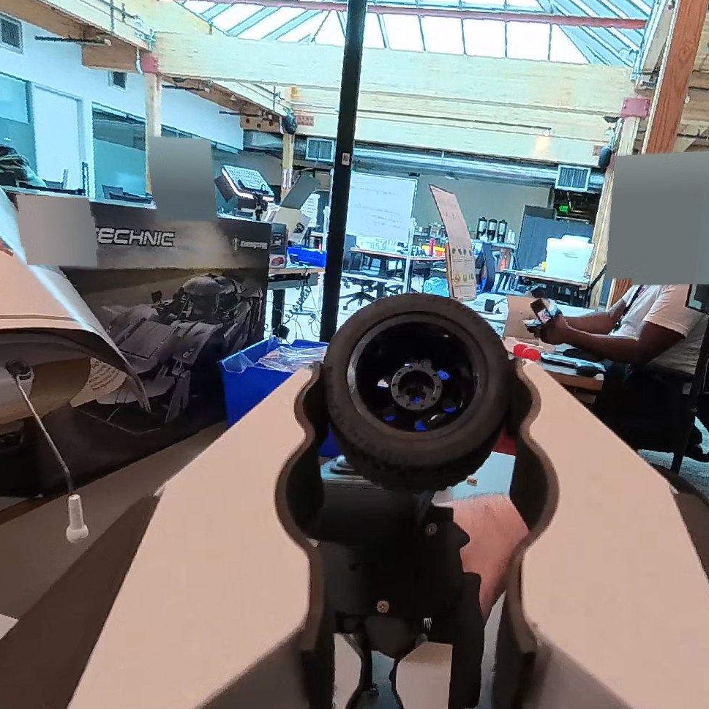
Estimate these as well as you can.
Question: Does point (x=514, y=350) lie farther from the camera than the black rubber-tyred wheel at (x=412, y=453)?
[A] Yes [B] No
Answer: A

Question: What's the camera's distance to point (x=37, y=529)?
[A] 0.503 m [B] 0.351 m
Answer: A

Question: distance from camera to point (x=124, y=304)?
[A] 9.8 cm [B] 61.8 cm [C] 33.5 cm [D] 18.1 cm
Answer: B

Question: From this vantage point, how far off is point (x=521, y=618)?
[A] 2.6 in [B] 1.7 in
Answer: A

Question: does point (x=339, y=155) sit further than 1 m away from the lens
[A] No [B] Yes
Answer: B

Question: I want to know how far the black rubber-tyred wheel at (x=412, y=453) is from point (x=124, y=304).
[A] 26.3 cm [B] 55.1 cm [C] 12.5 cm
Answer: B

